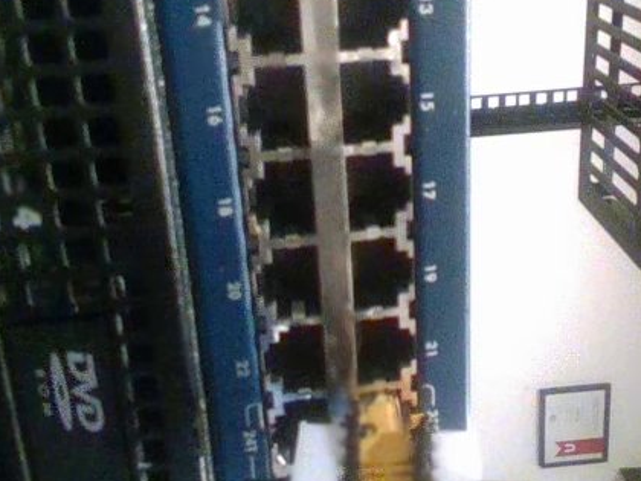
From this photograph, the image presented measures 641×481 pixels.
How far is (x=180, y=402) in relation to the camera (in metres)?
0.14

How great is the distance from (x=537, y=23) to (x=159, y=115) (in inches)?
114.53

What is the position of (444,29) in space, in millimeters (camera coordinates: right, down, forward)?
(18, -31, 135)

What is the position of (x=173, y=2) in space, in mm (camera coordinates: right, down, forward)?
(-20, -33, 130)

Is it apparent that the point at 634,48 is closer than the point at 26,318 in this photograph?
No

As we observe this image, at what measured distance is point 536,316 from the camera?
4820 millimetres

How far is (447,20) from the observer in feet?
0.44

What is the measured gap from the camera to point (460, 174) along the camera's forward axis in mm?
144

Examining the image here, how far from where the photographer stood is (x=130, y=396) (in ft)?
0.47

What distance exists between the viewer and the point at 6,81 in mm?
123

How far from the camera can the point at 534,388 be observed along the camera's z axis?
16.456 feet

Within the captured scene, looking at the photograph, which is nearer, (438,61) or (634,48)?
(438,61)

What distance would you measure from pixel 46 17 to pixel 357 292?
6.2cm

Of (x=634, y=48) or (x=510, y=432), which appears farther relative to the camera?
(x=510, y=432)

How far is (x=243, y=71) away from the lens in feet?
0.44

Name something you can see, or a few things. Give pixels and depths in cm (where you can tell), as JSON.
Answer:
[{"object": "yellow cable", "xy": [385, 478]}, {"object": "blue switch", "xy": [438, 187], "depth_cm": 14.4}]

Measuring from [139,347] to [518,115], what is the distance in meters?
0.82

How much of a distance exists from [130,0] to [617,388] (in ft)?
17.41
